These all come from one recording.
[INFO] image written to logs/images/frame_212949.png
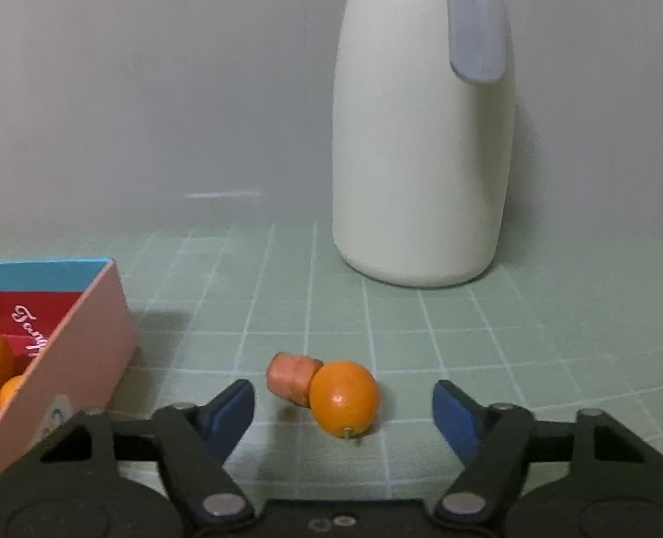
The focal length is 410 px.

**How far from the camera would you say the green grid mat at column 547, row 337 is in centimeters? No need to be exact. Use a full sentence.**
The green grid mat at column 547, row 337 is at a depth of 23 cm.

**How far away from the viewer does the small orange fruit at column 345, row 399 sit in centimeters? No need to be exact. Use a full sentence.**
The estimated depth of the small orange fruit at column 345, row 399 from the camera is 16 cm.

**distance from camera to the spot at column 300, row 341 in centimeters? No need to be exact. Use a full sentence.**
From the lens, the spot at column 300, row 341 is about 23 cm away.

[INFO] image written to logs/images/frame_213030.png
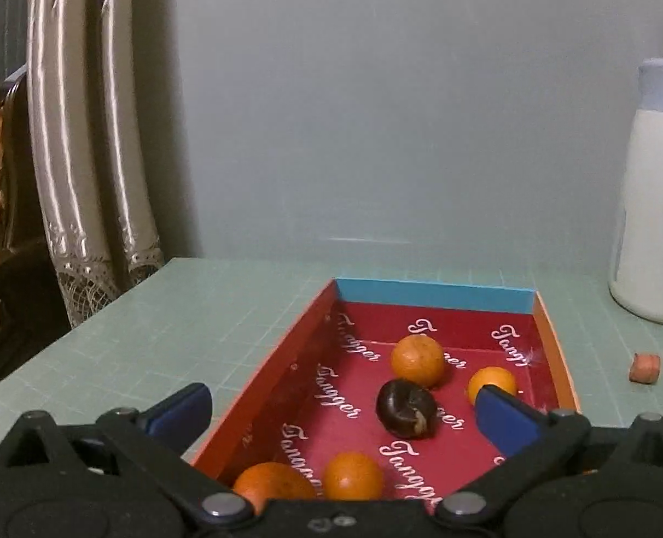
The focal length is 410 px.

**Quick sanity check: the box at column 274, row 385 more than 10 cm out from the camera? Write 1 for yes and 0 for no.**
1

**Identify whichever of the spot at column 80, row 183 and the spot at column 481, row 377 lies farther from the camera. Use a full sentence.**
Comparing the spot at column 80, row 183 with the spot at column 481, row 377, the object at greater depth is the spot at column 80, row 183.

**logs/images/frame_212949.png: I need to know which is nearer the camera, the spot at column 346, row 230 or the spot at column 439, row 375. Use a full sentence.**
Between the spot at column 346, row 230 and the spot at column 439, row 375, the one closer to the camera is the spot at column 439, row 375.

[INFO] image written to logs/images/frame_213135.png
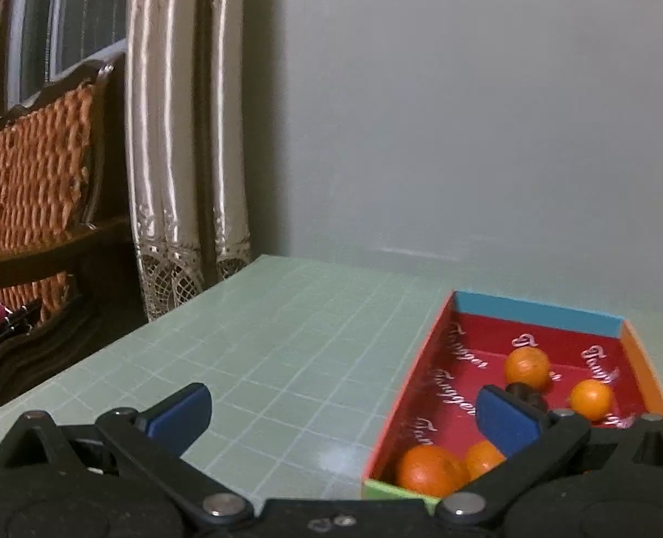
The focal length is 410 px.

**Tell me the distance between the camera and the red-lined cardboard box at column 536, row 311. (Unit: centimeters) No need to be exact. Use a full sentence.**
From the lens, the red-lined cardboard box at column 536, row 311 is about 32 cm away.

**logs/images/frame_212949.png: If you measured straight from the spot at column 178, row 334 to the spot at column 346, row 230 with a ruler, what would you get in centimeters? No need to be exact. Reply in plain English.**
Straight-line distance, the spot at column 178, row 334 to the spot at column 346, row 230: 13 cm.

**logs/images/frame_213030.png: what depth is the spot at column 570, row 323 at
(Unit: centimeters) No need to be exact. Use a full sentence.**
The photo places the spot at column 570, row 323 at a depth of 34 cm.

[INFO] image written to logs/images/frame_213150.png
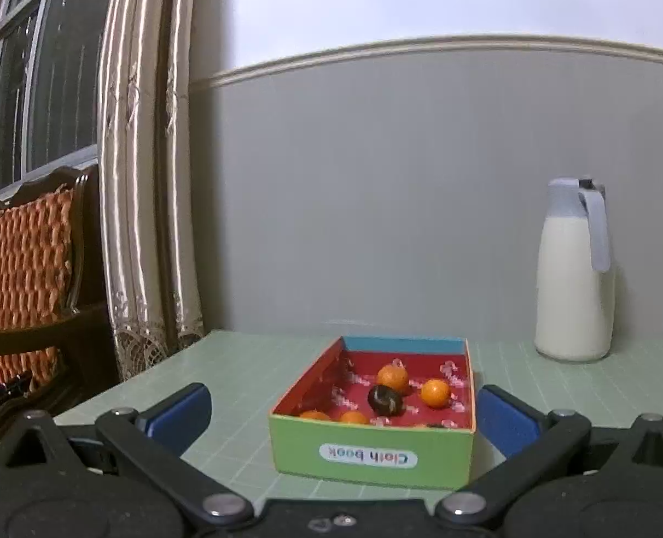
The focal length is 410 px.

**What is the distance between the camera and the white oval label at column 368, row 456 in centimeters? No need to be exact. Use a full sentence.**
Seen from the camera, the white oval label at column 368, row 456 lies at a depth of 29 cm.

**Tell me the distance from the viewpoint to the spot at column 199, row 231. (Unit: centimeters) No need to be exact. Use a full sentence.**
Relative to the camera, the spot at column 199, row 231 sits at a depth of 86 cm.

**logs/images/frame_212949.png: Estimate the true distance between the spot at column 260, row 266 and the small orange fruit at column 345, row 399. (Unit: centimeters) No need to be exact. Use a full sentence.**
The distance of the spot at column 260, row 266 from the small orange fruit at column 345, row 399 is about 17 cm.

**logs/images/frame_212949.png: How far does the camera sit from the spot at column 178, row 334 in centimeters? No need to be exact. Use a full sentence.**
The range from the camera to the spot at column 178, row 334 is 24 cm.

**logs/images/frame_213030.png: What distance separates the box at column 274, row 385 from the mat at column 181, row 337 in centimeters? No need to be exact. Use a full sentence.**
The vector from the box at column 274, row 385 to the mat at column 181, row 337 has a length of 18 cm.

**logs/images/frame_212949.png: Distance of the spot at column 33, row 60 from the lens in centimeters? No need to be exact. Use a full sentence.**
The depth at the spot at column 33, row 60 is 33 cm.

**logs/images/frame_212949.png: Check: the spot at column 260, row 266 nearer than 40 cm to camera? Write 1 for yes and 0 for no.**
1

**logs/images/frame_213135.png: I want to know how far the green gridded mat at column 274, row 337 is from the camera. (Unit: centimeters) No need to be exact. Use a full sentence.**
The photo places the green gridded mat at column 274, row 337 at a depth of 40 cm.

